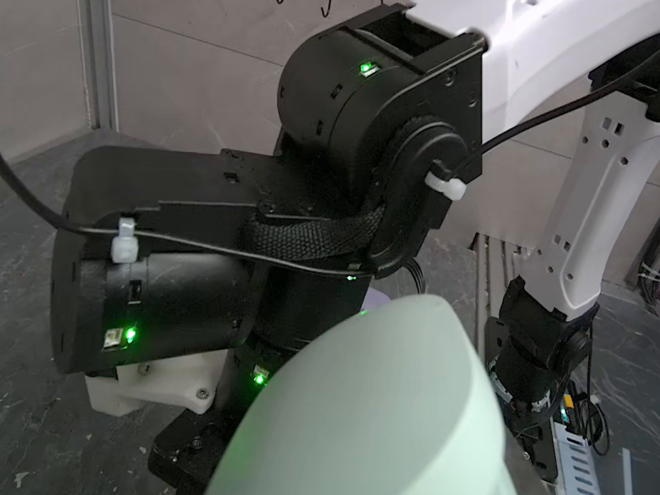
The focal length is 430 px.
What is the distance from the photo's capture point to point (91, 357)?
0.492 feet

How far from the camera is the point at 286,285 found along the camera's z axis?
184 millimetres

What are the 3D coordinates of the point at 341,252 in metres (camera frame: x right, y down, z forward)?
(0.006, 0.001, 0.166)

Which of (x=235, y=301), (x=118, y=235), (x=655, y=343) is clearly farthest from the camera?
(x=655, y=343)

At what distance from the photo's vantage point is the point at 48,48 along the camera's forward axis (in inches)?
28.67

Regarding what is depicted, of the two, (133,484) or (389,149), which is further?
(133,484)

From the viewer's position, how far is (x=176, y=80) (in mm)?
808

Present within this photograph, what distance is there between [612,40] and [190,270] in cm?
22.2

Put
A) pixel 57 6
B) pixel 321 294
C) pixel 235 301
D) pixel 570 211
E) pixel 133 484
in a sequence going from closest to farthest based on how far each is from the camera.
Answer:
1. pixel 235 301
2. pixel 321 294
3. pixel 570 211
4. pixel 133 484
5. pixel 57 6

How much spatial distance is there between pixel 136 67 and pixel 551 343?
80.3 cm

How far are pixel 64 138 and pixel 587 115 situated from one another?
82.7 cm

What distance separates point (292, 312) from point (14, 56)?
725 mm

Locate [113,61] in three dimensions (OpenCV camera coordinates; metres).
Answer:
(-0.387, -0.320, 0.826)

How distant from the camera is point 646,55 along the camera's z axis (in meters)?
0.256

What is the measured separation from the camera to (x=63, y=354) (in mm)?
157

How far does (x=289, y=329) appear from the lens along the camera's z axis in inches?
7.70

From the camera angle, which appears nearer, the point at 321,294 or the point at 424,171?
the point at 424,171

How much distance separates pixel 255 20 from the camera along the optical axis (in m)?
0.705

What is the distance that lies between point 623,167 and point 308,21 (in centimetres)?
53.6

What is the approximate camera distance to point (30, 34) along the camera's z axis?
69.5 cm

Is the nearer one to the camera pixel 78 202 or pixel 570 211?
pixel 78 202

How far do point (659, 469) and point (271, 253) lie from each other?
1.726 feet

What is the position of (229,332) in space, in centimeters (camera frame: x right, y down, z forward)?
(-3.6, 2.8, 17.2)
